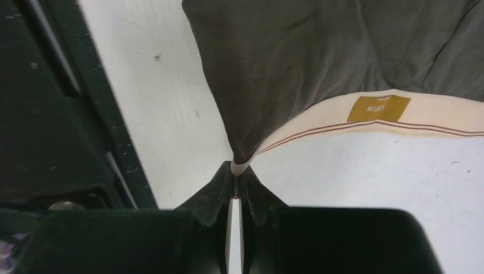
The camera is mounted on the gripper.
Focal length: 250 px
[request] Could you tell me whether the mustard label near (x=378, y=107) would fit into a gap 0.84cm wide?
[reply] no
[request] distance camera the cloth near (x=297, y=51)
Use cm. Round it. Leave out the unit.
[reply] 17
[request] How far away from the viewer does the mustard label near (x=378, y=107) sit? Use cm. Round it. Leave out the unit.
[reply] 21
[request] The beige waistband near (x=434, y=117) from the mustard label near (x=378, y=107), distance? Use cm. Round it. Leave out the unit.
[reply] 6
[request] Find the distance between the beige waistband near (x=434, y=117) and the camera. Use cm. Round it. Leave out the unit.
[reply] 22
